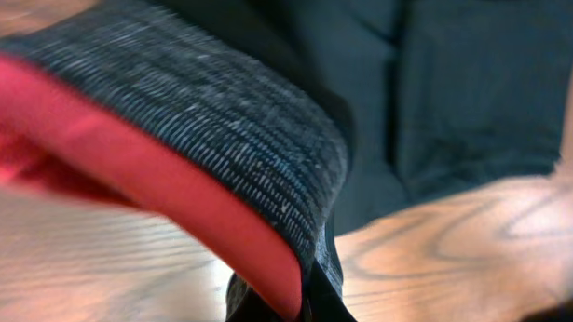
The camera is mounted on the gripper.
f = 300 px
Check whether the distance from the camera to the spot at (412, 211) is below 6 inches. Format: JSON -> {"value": false}
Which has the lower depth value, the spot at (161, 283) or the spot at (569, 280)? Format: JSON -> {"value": "spot at (161, 283)"}
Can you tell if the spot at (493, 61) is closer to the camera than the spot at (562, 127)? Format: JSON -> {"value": true}
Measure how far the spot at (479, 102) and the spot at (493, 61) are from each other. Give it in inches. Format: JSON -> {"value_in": 1.5}
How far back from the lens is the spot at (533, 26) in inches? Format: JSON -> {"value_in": 10.4}
